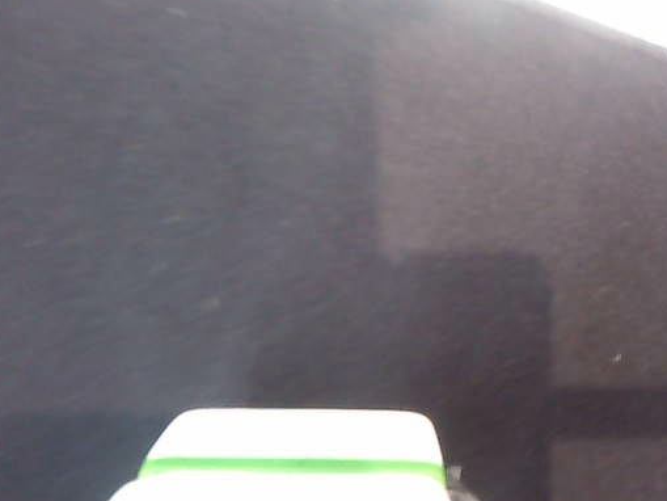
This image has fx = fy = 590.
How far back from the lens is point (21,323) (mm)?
roughly 121 millimeters
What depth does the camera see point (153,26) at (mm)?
roughly 120 millimeters
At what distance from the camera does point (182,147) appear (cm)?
roughly 12.0 centimeters
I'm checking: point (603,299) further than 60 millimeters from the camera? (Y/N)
Y
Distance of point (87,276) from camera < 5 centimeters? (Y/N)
N
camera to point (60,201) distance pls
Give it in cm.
roughly 12.0 centimeters
